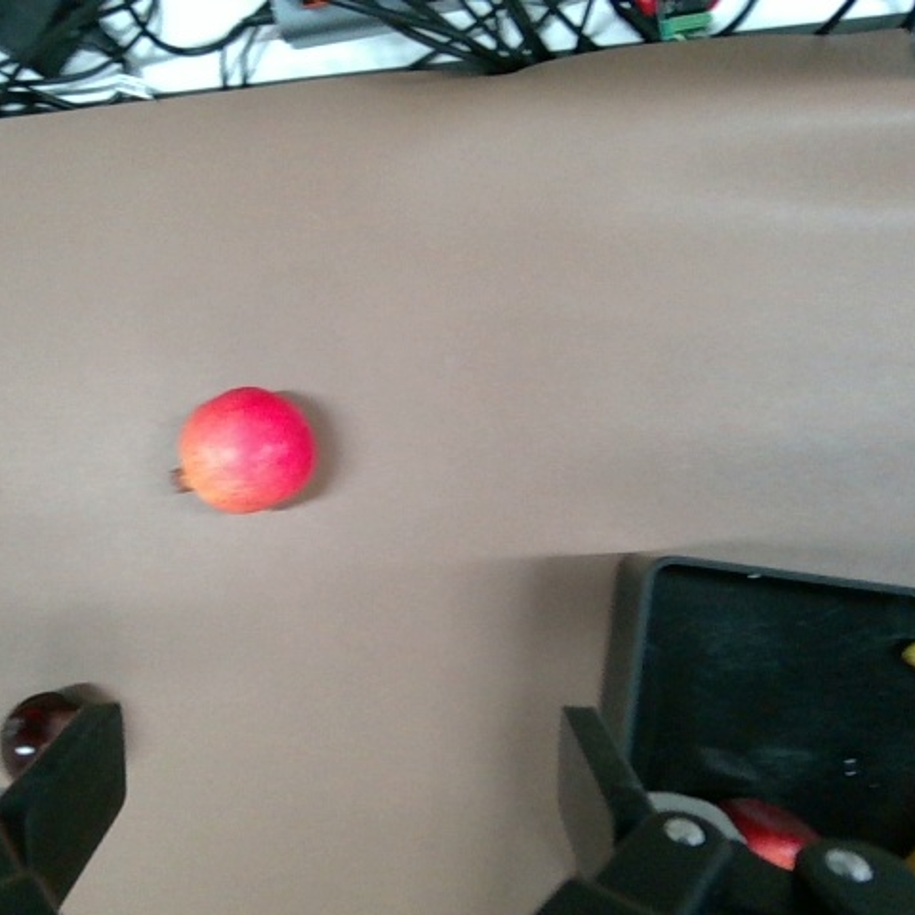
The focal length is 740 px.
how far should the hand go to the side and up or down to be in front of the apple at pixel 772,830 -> 8.6 inches right, then 6.1 inches down
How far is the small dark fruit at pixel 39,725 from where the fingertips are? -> approximately 14.3 inches
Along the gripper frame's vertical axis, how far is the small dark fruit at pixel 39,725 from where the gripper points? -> 4.8 inches down
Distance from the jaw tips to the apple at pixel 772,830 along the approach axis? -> approximately 8.7 inches
